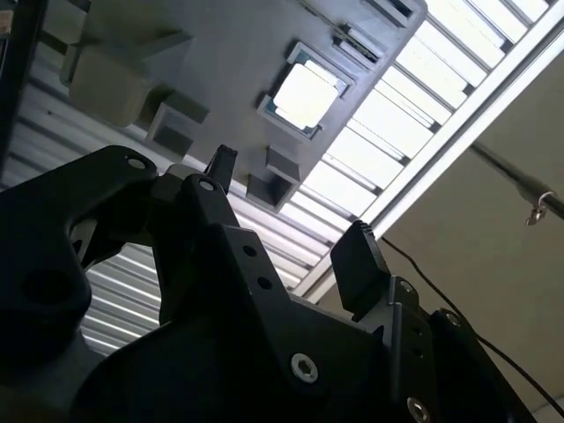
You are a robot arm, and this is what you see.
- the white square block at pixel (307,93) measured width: 41 mm
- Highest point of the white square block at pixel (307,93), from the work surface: 19 mm
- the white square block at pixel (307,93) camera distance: 280 mm
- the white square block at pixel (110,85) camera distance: 156 mm
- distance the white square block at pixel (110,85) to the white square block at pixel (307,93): 162 mm
